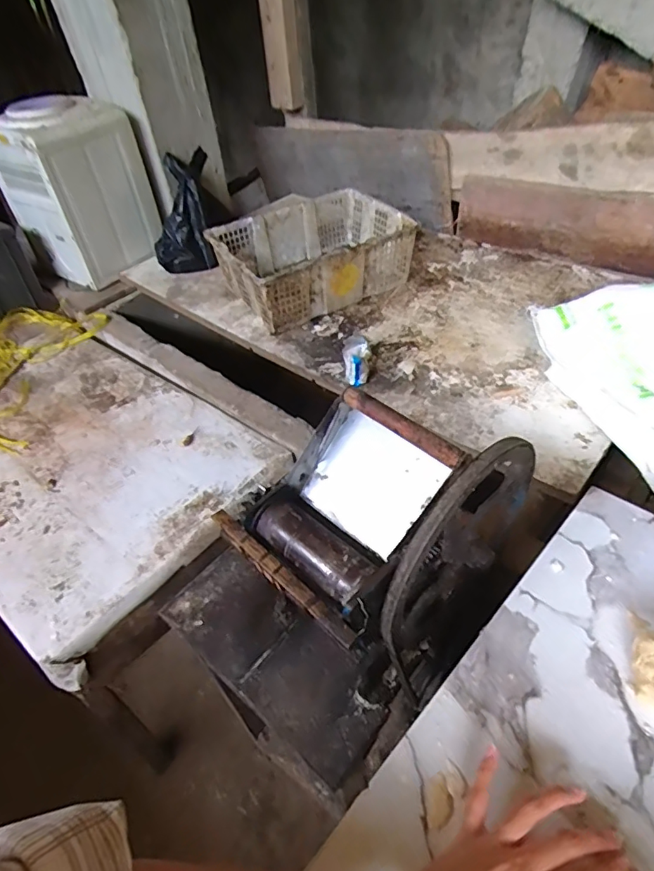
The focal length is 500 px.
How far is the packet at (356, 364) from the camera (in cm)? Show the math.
Edge pixels: (354, 334), (360, 386)
Physical size ≈ 11.6 cm
Apparent size = √((360 − 354)² + (386 − 334)²) = 52 px
Distance from the camera = focal length × physical size ÷ apparent size = 500 × 11.6 ÷ 52 = 111.5 cm
